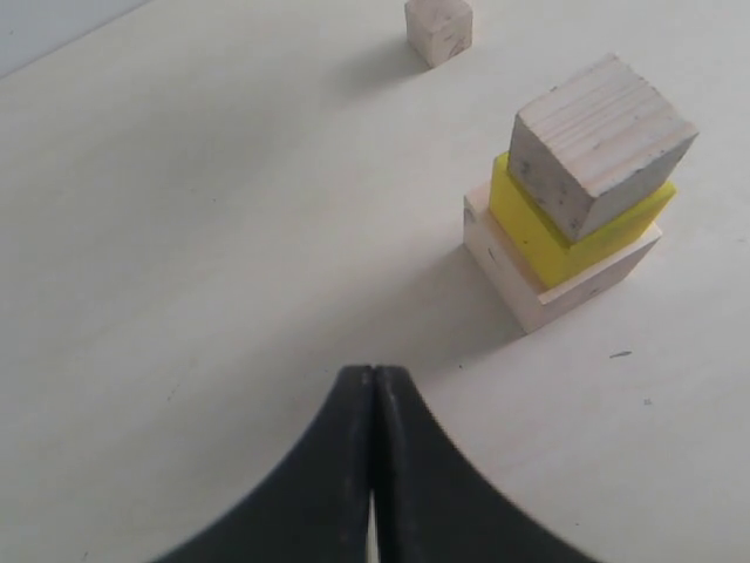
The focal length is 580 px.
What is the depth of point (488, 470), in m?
0.367
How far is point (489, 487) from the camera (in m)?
0.074
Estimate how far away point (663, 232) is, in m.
0.404
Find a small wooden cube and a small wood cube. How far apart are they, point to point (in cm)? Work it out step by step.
Small wooden cube: at (438, 24), depth ≈ 44.5 cm
Small wood cube: at (598, 143), depth ≈ 22.8 cm
Offset in the image plane ≈ 13.9 cm
Depth offset = 44.5 − 22.8 = 21.7 cm
Straight-line distance = √(offset in the image plane² + depth offset²) = √(13.9² + 21.7²) = 25.8 cm
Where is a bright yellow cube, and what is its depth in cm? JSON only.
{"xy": [558, 258], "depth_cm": 27.7}
